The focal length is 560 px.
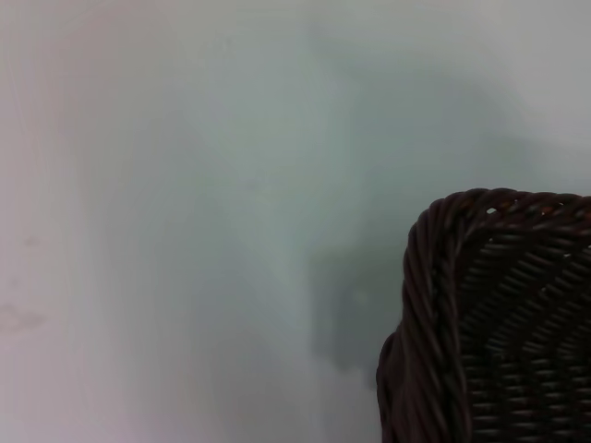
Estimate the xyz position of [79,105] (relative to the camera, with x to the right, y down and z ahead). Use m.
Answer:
(-0.110, -0.062, 0.297)

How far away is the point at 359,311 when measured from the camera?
285 millimetres

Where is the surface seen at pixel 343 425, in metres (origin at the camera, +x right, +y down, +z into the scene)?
(0.025, 0.093, 0.260)

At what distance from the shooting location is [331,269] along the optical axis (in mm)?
291

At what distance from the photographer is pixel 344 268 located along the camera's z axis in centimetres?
29.3

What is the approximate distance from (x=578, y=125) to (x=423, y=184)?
126mm

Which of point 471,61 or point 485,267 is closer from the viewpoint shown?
point 485,267

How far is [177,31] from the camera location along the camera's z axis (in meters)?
0.33

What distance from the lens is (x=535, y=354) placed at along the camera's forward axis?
11.79 inches

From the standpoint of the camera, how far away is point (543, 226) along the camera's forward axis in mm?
238

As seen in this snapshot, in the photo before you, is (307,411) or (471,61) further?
(471,61)

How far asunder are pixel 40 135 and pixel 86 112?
2.6 centimetres

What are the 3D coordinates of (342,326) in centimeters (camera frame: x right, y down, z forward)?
(2.6, 5.1, 28.0)

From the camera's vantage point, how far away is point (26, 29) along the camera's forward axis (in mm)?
309

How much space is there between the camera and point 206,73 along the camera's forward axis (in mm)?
323

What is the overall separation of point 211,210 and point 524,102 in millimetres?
219

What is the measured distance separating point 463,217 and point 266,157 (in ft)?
0.40

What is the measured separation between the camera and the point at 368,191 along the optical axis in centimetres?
31.4

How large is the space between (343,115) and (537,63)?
0.15 meters

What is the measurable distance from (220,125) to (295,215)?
66mm
